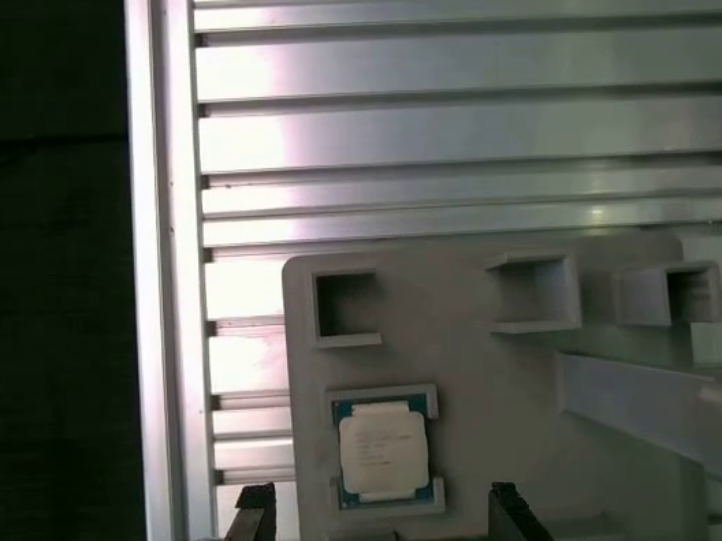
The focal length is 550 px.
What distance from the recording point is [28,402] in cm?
109.0

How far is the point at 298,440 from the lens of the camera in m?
0.280

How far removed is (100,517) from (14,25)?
1.051m

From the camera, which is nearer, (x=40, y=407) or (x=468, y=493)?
(x=468, y=493)

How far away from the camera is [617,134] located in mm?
308

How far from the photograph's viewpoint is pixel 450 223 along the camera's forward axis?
300mm

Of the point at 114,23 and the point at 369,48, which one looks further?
the point at 114,23

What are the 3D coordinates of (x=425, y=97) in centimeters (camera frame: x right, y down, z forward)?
(3.6, -9.6, 30.6)

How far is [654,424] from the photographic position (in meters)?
0.204

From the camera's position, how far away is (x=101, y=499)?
3.542 feet

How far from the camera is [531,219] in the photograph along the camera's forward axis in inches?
11.90

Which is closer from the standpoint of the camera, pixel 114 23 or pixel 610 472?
pixel 610 472

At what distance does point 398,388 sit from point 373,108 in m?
0.153

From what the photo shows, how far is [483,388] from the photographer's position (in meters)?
0.287

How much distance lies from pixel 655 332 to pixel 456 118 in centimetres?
16.0

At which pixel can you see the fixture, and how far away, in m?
(529, 369), 0.289 m

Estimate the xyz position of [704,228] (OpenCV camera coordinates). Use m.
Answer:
(0.192, -0.023, 0.306)

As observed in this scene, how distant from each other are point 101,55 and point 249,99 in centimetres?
103.9

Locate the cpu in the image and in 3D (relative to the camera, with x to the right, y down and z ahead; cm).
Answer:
(382, 451), at (1.1, 9.0, 26.7)
